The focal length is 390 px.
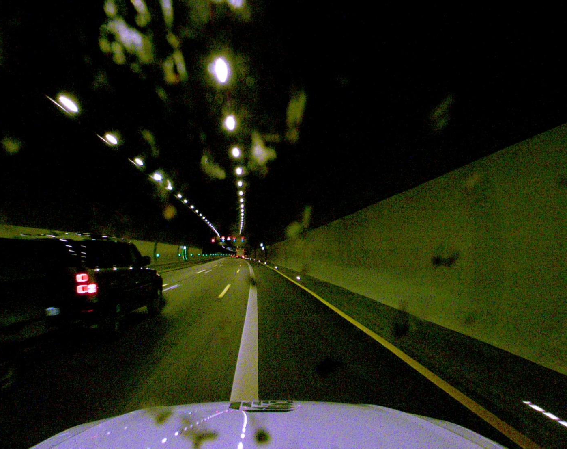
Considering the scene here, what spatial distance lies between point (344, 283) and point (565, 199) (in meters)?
11.9

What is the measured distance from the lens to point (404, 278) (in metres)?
10.5

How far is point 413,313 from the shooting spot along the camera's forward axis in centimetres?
926

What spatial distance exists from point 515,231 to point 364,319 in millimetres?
3361

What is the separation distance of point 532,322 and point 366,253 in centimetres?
859

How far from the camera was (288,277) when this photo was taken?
76.9 ft

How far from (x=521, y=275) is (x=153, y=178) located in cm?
2850

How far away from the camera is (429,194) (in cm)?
882

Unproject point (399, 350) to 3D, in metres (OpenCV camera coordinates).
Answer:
(1.74, 1.89, 5.99)

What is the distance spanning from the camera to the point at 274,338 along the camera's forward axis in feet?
22.3

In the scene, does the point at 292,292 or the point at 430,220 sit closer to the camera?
the point at 430,220

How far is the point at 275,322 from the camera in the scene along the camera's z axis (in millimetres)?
8429

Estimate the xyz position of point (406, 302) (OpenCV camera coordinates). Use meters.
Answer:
(3.06, 1.95, 9.98)

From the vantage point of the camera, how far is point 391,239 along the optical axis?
11.8 metres

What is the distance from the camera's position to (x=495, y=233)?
675cm

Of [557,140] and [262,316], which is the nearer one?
[557,140]

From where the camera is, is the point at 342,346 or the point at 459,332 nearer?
the point at 342,346

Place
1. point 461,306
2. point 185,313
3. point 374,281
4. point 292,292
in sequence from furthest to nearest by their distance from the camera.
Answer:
point 292,292
point 374,281
point 185,313
point 461,306

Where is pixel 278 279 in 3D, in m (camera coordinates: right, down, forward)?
(-0.35, 3.06, 21.77)

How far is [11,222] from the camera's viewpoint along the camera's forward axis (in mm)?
19470

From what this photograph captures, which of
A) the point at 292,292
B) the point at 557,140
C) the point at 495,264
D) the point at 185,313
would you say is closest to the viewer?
the point at 557,140

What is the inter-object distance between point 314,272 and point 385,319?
16.3m

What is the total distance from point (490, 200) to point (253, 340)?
457 cm
